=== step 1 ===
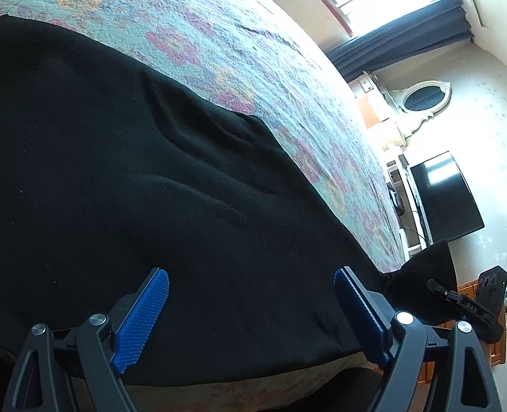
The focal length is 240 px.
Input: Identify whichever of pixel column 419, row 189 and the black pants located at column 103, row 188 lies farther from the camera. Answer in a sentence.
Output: Pixel column 419, row 189 lies farther out.
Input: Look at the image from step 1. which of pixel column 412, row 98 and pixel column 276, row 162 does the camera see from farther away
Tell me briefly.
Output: Pixel column 412, row 98, I'd say.
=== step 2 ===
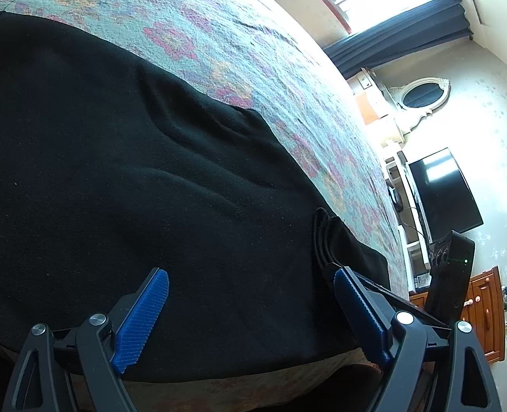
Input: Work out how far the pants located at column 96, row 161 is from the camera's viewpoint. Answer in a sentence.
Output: Its depth is about 0.11 m.
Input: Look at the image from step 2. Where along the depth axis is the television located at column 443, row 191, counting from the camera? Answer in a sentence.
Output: The television located at column 443, row 191 sits about 1.56 m away.
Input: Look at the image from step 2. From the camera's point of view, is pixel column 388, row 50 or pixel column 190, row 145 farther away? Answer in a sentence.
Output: Pixel column 388, row 50 is deeper.
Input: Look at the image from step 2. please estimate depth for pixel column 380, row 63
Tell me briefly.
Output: Around 2.53 m.
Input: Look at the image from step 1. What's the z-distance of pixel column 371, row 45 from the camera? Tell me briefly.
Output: About 2.29 m from the camera.
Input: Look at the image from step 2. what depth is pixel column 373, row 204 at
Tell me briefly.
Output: 0.62 m from the camera.
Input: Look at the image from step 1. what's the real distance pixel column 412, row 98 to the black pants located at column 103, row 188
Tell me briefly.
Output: Estimated: 3.46 m.
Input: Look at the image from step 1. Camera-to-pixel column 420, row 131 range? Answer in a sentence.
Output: Its depth is about 2.17 m.
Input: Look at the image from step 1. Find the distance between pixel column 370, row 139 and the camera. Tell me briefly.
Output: Approximately 1.17 m.
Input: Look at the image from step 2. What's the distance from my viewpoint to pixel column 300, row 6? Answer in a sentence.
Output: The depth is 2.12 m.
